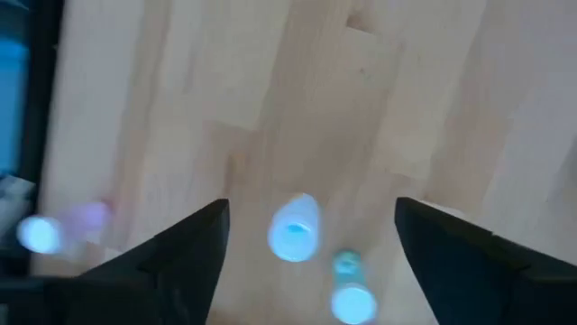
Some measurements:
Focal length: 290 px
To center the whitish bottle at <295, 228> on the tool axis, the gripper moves 0.6 centimetres to the left and 5.1 centimetres down.
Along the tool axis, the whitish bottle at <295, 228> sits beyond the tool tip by 6.3 centimetres.
